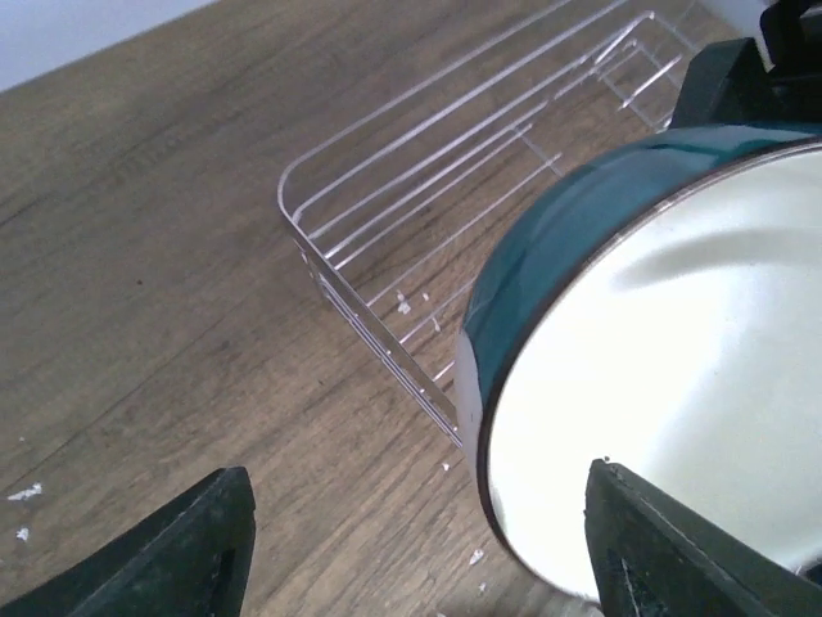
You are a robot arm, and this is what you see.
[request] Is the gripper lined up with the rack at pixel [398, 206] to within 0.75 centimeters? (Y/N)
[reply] N
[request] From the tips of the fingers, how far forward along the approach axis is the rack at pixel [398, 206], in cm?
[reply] 29.4 centimeters
